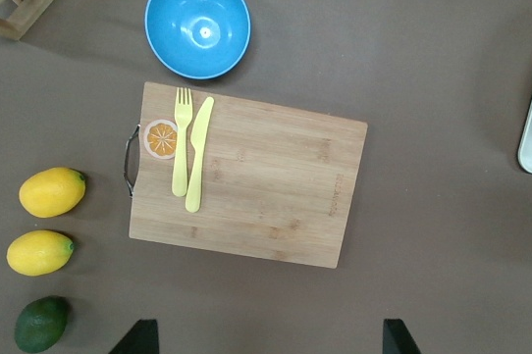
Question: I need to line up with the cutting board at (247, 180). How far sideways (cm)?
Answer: left by 6.3cm

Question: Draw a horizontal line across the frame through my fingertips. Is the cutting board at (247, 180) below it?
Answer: no

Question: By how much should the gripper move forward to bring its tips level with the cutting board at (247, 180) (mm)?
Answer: 421mm

